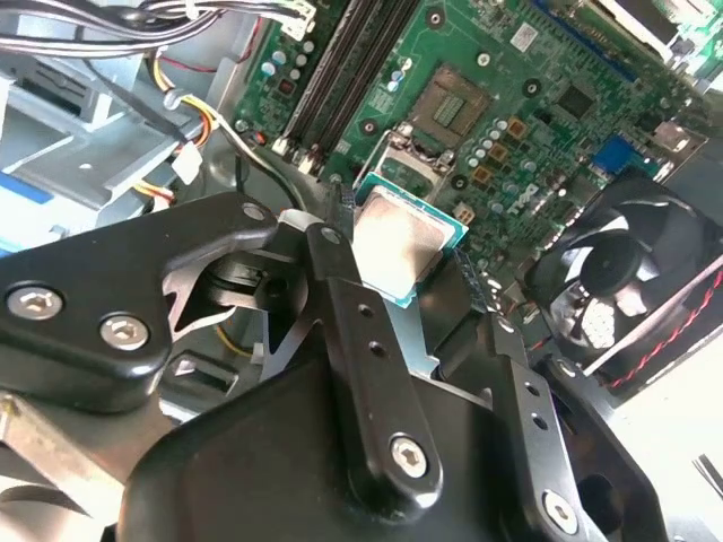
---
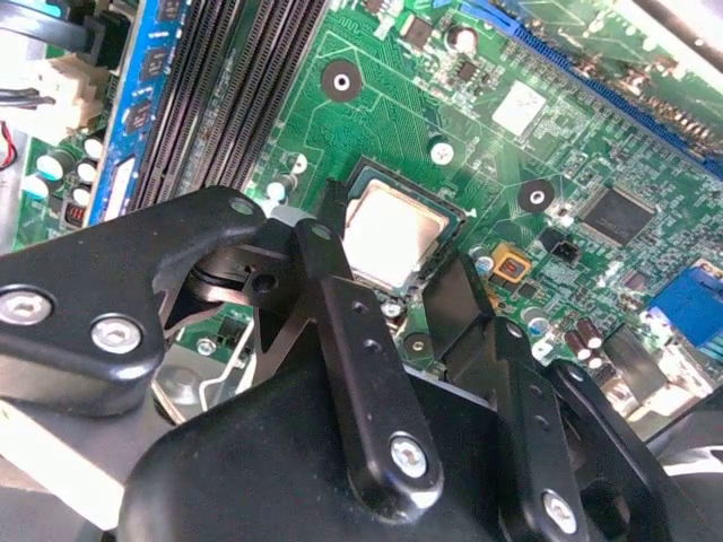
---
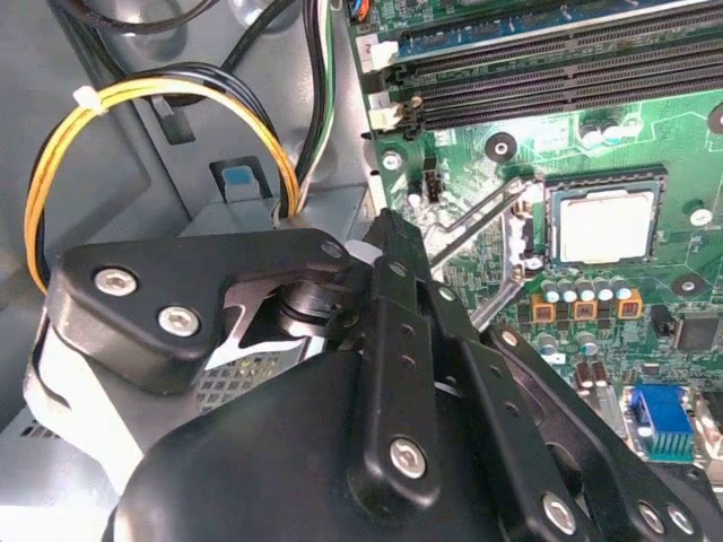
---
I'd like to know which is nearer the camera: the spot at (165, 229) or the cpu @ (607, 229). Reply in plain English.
Between the cpu @ (607, 229) and the spot at (165, 229), the nearer to the camera turns out to be the cpu @ (607, 229).
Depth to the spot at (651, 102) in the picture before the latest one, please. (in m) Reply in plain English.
Looking through the camera, the spot at (651, 102) in the picture before the latest one is about 0.102 metres away.
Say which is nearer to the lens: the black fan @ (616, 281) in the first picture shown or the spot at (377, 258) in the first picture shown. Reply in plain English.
In the comparison between the black fan @ (616, 281) in the first picture shown and the spot at (377, 258) in the first picture shown, the closer to the camera is the spot at (377, 258) in the first picture shown.
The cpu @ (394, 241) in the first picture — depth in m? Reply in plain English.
Looking through the camera, the cpu @ (394, 241) in the first picture is about 0.149 metres away.
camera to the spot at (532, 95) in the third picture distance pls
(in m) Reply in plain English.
The range from the camera to the spot at (532, 95) in the third picture is 0.156 metres.
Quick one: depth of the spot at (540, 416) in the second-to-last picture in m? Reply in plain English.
The distance between the lens and the spot at (540, 416) in the second-to-last picture is 0.089 metres.
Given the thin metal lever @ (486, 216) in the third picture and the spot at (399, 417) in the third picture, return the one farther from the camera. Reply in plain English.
When the thin metal lever @ (486, 216) in the third picture and the spot at (399, 417) in the third picture are compared by camera distance, the farther is the thin metal lever @ (486, 216) in the third picture.
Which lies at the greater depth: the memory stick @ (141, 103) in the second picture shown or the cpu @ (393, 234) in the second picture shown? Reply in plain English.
Depth comparison of the memory stick @ (141, 103) in the second picture shown and the cpu @ (393, 234) in the second picture shown: the farther is the cpu.
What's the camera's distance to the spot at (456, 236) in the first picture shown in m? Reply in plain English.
The distance between the lens and the spot at (456, 236) in the first picture shown is 0.149 metres.
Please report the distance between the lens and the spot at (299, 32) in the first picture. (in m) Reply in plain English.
The camera is separated from the spot at (299, 32) in the first picture by 0.248 metres.
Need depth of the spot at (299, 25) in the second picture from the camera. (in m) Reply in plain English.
The spot at (299, 25) in the second picture appears at a camera distance of 0.121 metres.
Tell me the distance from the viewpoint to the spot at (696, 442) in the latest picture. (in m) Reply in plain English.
The camera sees the spot at (696, 442) in the latest picture at a depth of 0.229 metres.
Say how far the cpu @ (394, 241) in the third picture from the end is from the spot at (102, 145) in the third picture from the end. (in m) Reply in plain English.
The 3D distance between the cpu @ (394, 241) in the third picture from the end and the spot at (102, 145) in the third picture from the end comes to 0.154 metres.
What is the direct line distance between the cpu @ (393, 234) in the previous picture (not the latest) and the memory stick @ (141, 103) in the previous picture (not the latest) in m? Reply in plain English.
The estimated distance from the memory stick @ (141, 103) in the previous picture (not the latest) to the cpu @ (393, 234) in the previous picture (not the latest) is 0.084 metres.
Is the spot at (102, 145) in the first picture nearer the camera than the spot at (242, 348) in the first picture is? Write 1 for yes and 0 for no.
1
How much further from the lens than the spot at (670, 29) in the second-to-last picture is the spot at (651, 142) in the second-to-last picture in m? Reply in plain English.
Depth-wise, the spot at (651, 142) in the second-to-last picture exceeds the spot at (670, 29) in the second-to-last picture by 0.078 metres.
